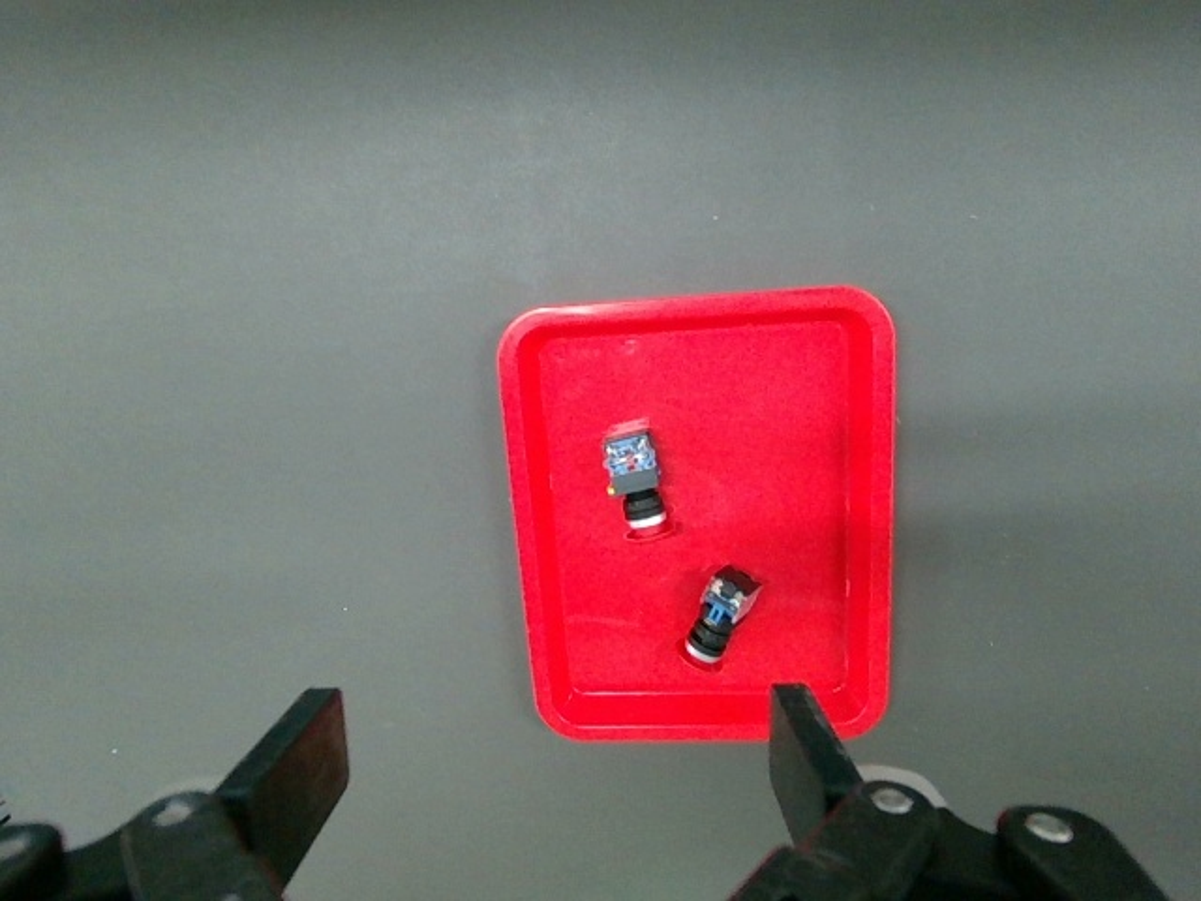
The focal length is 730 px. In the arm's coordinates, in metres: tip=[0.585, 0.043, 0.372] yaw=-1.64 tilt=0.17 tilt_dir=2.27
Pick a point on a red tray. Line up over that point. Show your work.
Red tray: pixel (760, 389)
Where the gripper would land: (654, 439)
Gap right in the image ≈ 0.075 m
Gap up in the image ≈ 0.035 m
Image right, in the arm's axes = (cos(yaw), sin(yaw)) = (cos(-1.64), sin(-1.64)) = (-0.069, -0.998)
Image up, in the arm's axes = (-sin(yaw), cos(yaw)) = (0.998, -0.069)
Move = gap right × image right + gap up × image up = 0.075 × (-0.069, -0.998) + 0.035 × (0.998, -0.069) = (0.030, -0.077) m
Goal = tip + move = (0.585, 0.043) + (0.030, -0.077) = (0.615, -0.034) m
Distance to move = √(0.030² + (-0.077)²) = 0.083 m
Already lined up (within 0.02 m)? 0.083 ≥ 0.02, so no
